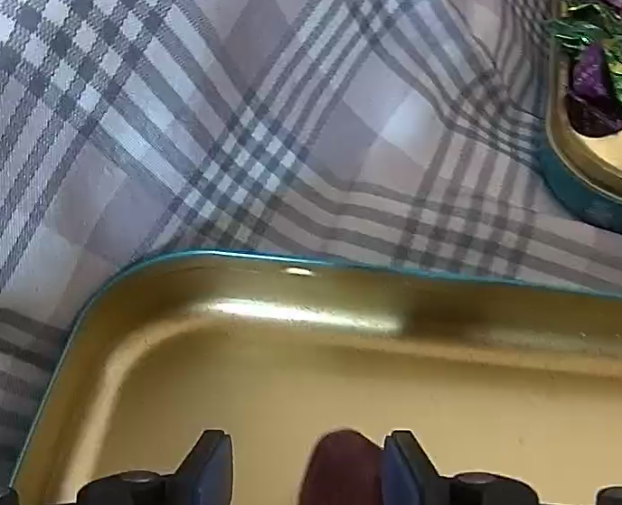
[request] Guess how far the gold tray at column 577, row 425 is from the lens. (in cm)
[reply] 20.6 centimeters
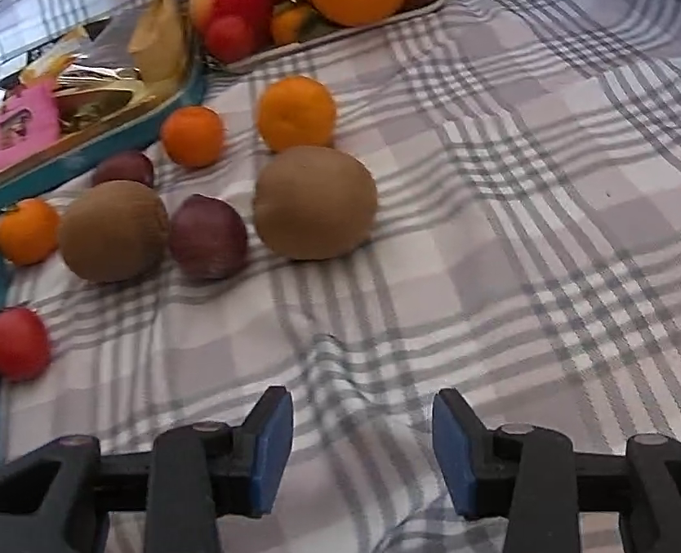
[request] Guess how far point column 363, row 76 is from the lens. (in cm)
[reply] 38.3 centimeters
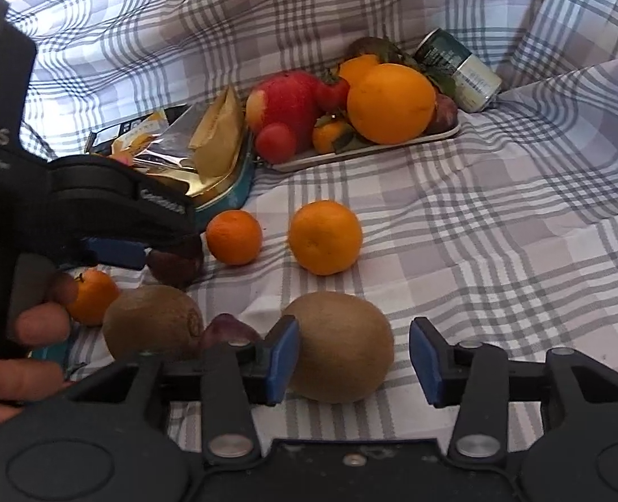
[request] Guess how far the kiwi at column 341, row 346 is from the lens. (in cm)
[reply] 17.2 centimeters
